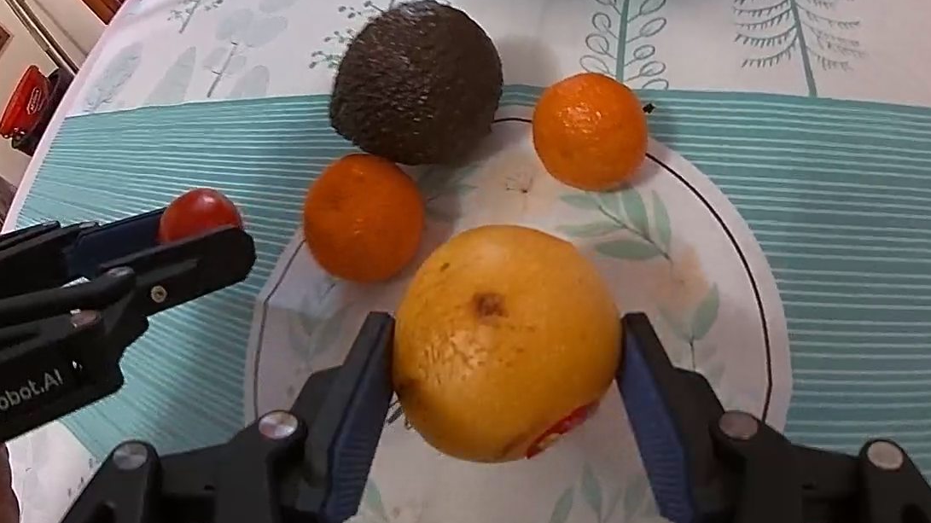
To crop the tomato near x=203, y=211 out of this picture while leaving the yellow fruit near x=506, y=322 in, which edge, right or left, should the crop come from?
A. right B. left
B.
Taking image rows numbered from the top, is the row of the avocado minus the row of the tomato near x=203, y=211 positive or negative?
A. positive B. negative
B.
Assuming identical actual sizes, which would cover fewer pixels: the yellow fruit near x=506, y=322 or the avocado?
A. the avocado B. the yellow fruit
A.
Were the two exactly the same model, which would appear bigger in this gripper's view, the yellow fruit near x=506, y=322 or the avocado?
A. the avocado B. the yellow fruit
B.
Turn this picture upside down. Is the tomato near x=203, y=211 then on the left or right of the avocado?
A. left B. right
B.
In pixel coordinates where y counts downward from the top row, which of the tomato near x=203, y=211 or the avocado has the larger y value?
A. the avocado B. the tomato
B.
